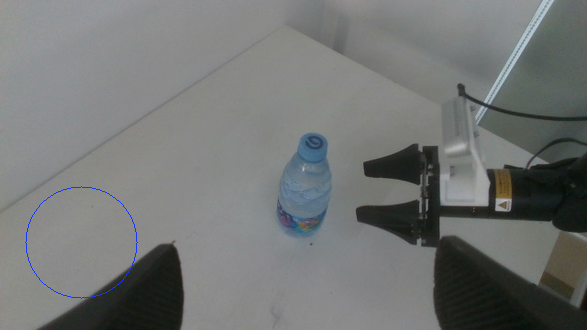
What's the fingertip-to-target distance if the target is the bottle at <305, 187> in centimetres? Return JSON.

{"value_cm": 35.9}

